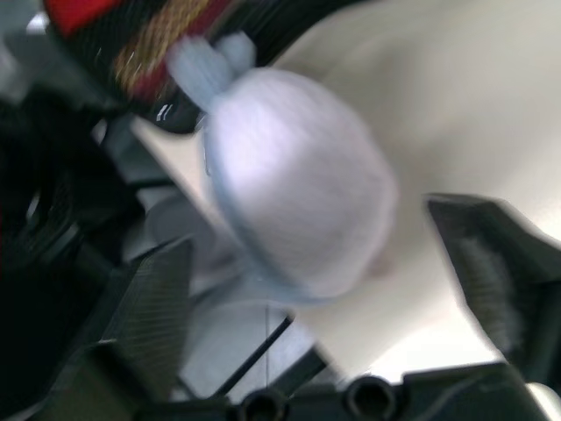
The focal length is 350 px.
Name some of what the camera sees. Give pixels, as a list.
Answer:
- grey fuzzy pouch (298, 183)

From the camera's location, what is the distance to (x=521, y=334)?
0.07m

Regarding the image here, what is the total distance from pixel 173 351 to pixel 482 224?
0.08 m

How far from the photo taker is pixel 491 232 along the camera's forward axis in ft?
0.25

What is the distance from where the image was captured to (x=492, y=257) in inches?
2.95

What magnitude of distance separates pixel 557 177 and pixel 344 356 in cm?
13.2

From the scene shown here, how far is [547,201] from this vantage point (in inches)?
6.36

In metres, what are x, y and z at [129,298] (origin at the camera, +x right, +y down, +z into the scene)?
(-0.030, 0.018, 0.070)

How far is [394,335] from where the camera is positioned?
0.536 ft

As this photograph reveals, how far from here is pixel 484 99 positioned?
168 millimetres

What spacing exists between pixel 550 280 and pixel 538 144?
5.38 inches

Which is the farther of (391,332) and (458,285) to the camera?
(391,332)

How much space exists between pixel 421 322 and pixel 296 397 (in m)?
0.12

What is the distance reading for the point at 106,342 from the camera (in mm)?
61

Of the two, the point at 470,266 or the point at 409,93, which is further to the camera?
the point at 409,93

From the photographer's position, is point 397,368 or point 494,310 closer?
point 494,310

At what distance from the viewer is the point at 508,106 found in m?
0.17

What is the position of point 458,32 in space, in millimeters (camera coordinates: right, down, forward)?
(91, -88, 170)
